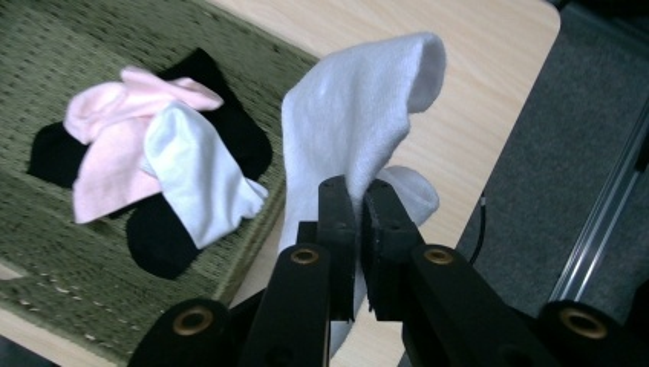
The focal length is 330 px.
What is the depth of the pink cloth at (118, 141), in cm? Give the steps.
True size ≈ 14.3 cm
Opposite edges: (74, 205), (161, 81)
Size in the image = √((161 − 74)² + (205 − 81)²) = 151 px
Depth = focal length × true size ÷ size in the image = 330 × 14.3 ÷ 151 = 31.3 cm
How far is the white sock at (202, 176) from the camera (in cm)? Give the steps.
True size ≈ 13.0 cm
Opposite edges: (159, 113), (237, 226)
Size in the image = √((237 − 159)² + (226 − 113)²) = 137 px
Depth = focal length × true size ÷ size in the image = 330 × 13.0 ÷ 137 = 31.3 cm
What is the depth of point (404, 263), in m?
0.078
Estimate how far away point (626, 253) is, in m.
0.996
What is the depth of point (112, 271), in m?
0.341
